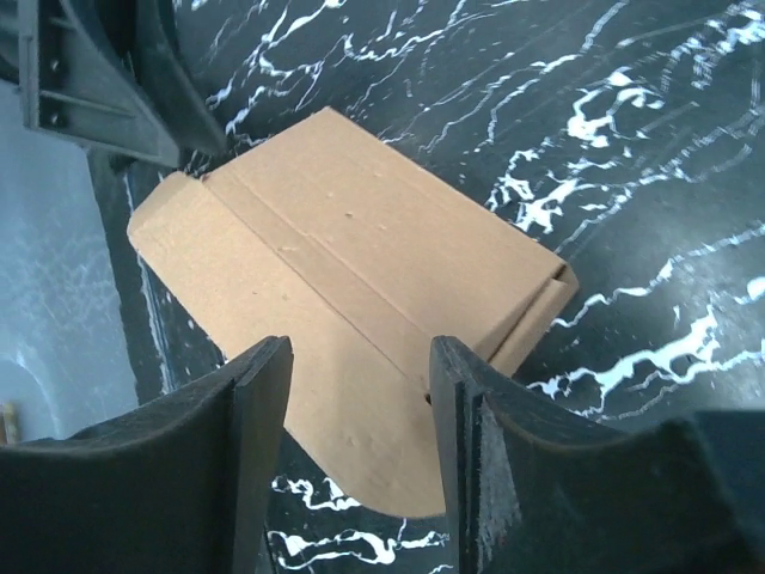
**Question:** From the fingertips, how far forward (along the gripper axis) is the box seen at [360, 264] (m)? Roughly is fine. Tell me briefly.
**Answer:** Approx. 0.07 m.

